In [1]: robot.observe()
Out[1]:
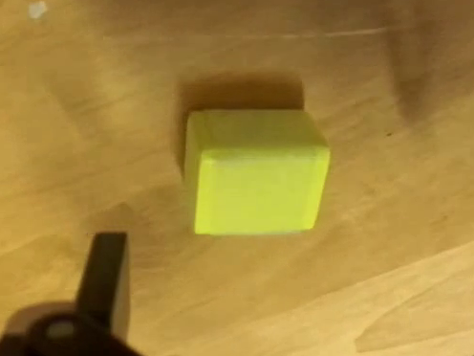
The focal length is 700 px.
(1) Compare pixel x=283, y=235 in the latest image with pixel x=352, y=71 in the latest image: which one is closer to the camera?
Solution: The nearer one is pixel x=352, y=71 in the latest image.
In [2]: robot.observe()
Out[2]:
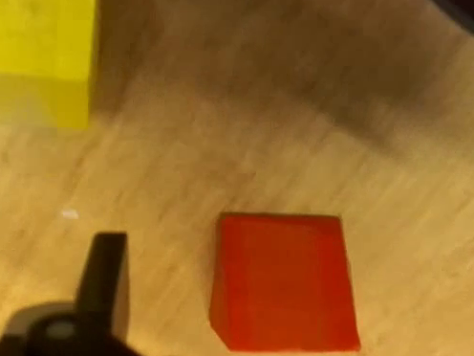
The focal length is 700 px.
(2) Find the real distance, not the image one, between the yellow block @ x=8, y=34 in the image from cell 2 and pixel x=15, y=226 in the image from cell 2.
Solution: Roughly 0.080 metres in a straight line.
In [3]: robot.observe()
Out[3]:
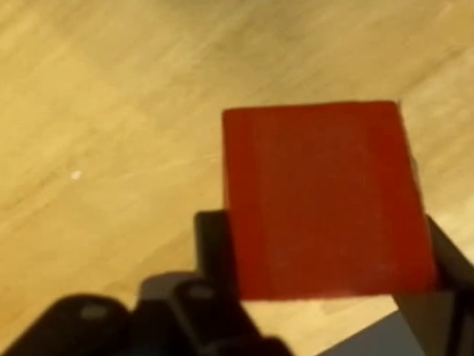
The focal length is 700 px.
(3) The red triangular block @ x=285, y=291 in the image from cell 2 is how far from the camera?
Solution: 0.213 metres.
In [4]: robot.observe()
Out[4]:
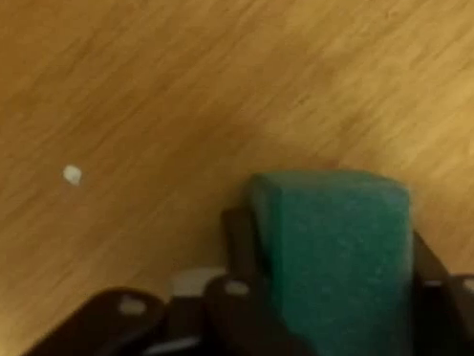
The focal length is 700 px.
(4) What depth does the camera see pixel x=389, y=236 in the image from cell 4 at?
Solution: Approximately 0.139 metres.
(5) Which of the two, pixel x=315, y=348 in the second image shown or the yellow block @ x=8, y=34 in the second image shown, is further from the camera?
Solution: The farther one is pixel x=315, y=348 in the second image shown.
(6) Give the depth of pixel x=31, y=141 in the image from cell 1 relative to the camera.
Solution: 0.197 metres.
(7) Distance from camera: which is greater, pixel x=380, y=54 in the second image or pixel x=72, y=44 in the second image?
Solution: Pixel x=380, y=54 in the second image is the more distant one.
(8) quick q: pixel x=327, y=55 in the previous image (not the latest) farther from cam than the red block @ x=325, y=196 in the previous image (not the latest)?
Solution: Yes.
